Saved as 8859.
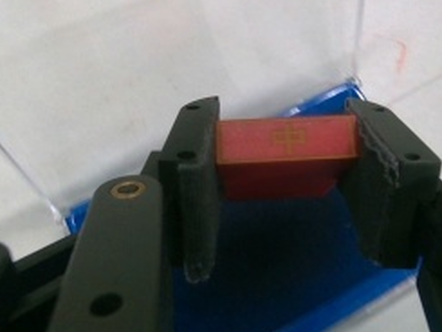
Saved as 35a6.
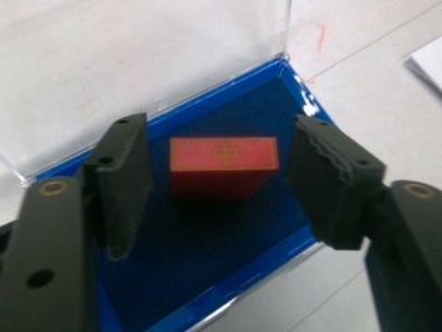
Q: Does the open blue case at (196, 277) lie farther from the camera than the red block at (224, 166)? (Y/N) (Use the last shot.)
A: Y
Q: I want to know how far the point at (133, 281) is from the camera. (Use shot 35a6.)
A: About 0.115 m from the camera.
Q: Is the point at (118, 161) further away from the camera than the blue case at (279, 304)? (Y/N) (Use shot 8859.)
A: Y
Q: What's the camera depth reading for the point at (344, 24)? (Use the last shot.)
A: Estimated at 0.188 m.
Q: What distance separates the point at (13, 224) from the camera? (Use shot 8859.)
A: Close to 0.167 m.
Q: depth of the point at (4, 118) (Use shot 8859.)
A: Maybe 0.185 m.
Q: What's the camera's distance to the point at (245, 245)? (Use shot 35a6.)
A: About 0.124 m.
